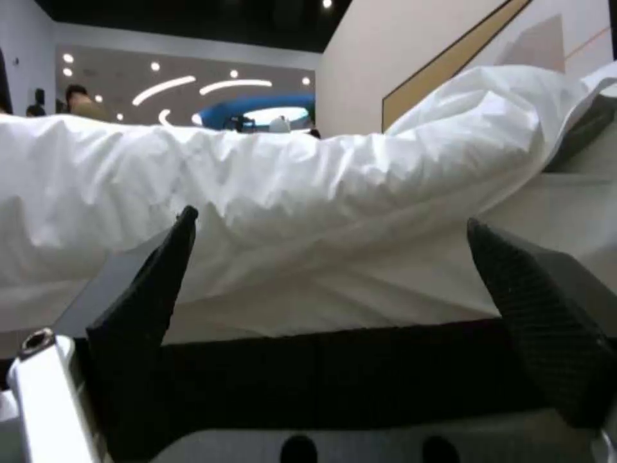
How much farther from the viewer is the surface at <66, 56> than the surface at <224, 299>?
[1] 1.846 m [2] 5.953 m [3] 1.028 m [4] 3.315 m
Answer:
4
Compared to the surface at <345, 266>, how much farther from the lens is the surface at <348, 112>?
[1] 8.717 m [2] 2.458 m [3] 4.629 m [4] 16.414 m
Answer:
2
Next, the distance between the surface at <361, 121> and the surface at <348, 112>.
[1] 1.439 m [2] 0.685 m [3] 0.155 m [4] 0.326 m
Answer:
4
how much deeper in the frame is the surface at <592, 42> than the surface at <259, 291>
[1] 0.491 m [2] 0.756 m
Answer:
1
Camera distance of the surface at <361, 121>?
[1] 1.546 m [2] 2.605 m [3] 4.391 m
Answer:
2
